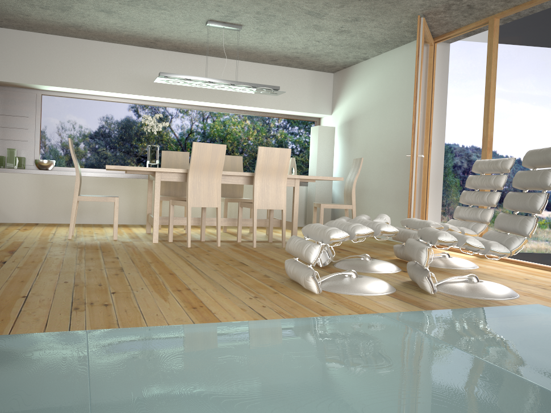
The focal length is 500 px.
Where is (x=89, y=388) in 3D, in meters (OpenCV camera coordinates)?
(-0.57, 0.55, 1.54)

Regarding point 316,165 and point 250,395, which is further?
point 316,165

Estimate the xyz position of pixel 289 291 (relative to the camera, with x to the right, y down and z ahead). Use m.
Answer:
(0.09, 0.51, 3.08)

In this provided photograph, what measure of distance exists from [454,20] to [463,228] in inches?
92.6

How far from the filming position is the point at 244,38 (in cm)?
624

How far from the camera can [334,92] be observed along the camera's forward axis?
7.90 m

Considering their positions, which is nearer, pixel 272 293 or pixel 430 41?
pixel 272 293

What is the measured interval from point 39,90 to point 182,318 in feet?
18.6

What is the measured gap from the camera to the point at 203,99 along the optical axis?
7224 millimetres

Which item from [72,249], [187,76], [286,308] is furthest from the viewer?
[187,76]

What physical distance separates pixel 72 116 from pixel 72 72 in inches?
26.7

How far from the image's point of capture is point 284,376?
1701 mm

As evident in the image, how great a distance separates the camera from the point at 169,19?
18.5 ft

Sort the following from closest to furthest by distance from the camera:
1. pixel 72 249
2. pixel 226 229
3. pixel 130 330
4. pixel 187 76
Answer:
pixel 130 330
pixel 72 249
pixel 187 76
pixel 226 229

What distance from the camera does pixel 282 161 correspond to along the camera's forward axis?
5.12m

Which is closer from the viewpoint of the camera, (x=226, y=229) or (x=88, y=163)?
(x=226, y=229)

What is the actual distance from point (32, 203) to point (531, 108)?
588cm

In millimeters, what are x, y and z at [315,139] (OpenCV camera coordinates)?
(601, -1006, 7538)

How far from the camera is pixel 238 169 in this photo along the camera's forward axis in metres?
6.96

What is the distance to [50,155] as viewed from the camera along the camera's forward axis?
693 centimetres

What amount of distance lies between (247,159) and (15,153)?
327 cm

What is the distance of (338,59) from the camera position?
710 cm

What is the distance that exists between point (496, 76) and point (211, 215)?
4.18 m
